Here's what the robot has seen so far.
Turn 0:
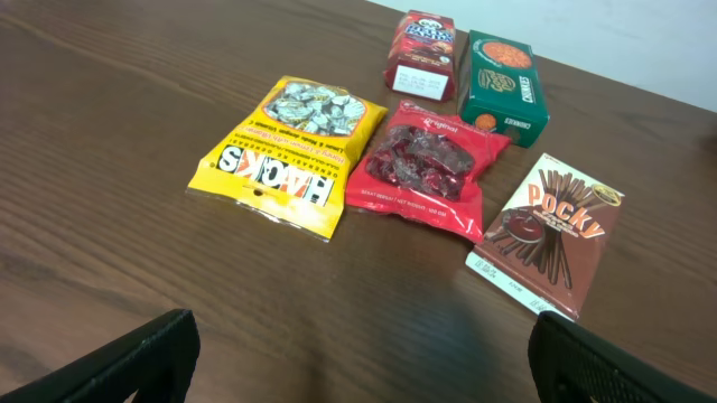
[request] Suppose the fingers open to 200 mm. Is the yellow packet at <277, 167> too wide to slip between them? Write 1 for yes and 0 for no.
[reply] 0
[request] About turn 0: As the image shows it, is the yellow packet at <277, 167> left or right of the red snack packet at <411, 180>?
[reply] left
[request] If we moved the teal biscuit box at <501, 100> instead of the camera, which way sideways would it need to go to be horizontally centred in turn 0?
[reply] left
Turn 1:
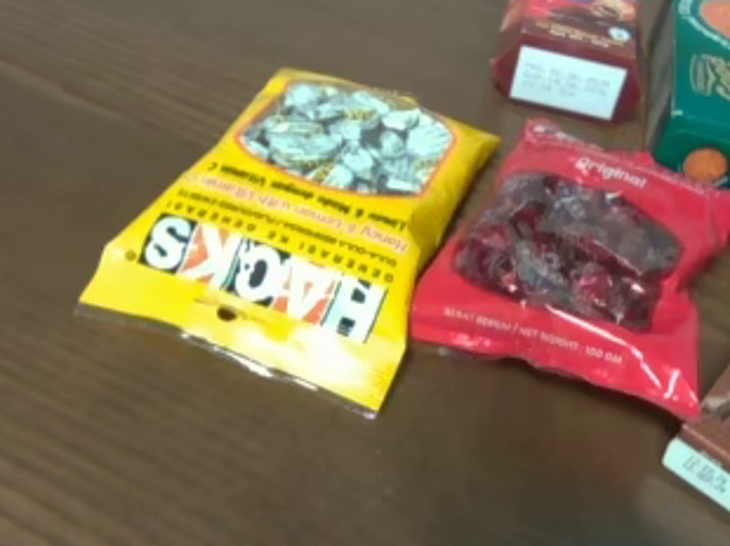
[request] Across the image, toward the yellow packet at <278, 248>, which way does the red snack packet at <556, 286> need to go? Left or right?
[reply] left
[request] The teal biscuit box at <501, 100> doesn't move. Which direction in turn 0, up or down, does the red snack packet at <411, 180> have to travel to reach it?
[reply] up
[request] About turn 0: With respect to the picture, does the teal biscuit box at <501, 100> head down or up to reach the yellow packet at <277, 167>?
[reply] down
